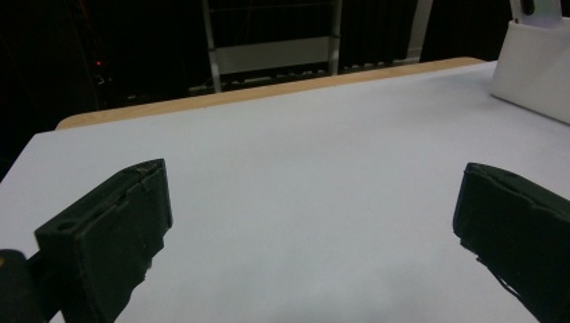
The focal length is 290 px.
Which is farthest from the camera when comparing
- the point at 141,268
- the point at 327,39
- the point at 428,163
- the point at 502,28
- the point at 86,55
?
the point at 327,39

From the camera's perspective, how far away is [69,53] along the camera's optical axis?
1.10 m

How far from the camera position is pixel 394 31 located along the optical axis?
237.9 cm

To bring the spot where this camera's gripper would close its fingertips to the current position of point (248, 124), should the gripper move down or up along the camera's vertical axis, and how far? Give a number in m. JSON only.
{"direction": "up", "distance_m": 0.053}

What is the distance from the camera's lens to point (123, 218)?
0.07 m

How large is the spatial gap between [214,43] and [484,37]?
1310 millimetres

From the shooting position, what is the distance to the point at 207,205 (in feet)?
0.78

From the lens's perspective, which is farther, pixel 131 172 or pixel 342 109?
pixel 342 109

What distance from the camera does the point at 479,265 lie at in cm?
18.6

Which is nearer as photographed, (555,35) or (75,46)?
(555,35)

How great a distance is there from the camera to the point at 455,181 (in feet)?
0.85

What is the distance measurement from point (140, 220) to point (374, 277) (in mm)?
152

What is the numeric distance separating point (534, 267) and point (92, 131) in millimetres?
407

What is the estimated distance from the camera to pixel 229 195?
0.814ft

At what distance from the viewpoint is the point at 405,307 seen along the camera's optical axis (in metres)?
0.17

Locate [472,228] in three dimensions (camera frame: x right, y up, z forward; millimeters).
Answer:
(53, -19, 82)

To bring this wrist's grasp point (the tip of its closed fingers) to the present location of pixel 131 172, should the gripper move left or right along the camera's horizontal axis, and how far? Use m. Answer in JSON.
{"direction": "left", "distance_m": 0.052}

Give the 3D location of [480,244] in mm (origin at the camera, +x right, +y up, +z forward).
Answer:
(54, -23, 80)

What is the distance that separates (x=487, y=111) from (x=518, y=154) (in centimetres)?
10.5

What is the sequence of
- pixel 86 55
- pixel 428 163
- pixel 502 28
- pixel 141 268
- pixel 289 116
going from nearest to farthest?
pixel 141 268, pixel 428 163, pixel 289 116, pixel 502 28, pixel 86 55

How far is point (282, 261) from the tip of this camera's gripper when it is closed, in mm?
98

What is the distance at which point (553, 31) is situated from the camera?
0.33 meters

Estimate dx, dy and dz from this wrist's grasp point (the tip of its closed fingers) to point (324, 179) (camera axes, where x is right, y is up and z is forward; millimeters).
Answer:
(26, -8, 149)

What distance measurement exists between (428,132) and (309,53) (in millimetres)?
1642

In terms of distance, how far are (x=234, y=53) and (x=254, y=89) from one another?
1.29 meters

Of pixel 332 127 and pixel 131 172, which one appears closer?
pixel 131 172

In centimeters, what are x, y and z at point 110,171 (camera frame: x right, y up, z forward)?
(-16.8, -0.9, 27.9)
